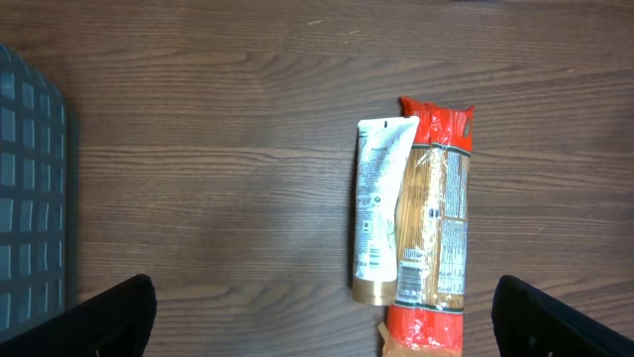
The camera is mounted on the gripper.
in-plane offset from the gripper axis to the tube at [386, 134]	right by 3.1 inches, then down by 1.8 inches
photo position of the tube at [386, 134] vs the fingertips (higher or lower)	higher
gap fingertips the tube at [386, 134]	11.9 inches
